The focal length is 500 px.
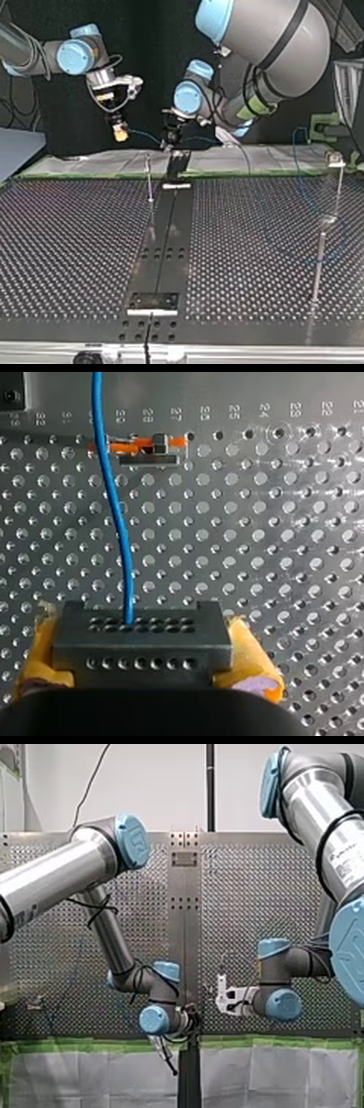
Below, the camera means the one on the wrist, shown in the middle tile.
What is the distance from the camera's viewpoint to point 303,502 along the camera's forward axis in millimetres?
360

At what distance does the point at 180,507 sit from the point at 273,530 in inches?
2.69

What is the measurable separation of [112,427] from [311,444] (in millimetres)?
139

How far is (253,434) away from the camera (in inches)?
14.01

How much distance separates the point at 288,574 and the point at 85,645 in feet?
0.906

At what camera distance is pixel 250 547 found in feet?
1.208

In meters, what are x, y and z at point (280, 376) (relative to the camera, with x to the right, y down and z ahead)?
(0.065, -0.118, 0.347)

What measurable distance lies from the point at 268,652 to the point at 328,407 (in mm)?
177

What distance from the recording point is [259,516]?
364 millimetres

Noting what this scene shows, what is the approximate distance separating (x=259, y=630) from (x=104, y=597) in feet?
0.397

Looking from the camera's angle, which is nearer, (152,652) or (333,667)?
(152,652)

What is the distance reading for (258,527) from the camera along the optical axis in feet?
1.199

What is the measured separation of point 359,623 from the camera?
1.222ft

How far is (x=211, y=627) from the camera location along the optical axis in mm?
120

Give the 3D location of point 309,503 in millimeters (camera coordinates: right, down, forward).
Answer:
(88, -34, 360)

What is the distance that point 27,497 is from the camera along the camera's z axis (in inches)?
14.76

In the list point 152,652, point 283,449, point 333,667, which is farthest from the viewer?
point 333,667

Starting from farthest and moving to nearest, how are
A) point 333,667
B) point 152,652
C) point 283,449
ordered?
point 333,667 → point 283,449 → point 152,652

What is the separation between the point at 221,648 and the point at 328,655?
0.291m

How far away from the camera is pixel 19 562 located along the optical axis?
0.385 m

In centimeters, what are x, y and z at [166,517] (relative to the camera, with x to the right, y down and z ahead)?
(-1.1, -2.7, 36.9)

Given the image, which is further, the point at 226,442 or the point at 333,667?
the point at 333,667

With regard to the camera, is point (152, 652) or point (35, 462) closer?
point (152, 652)
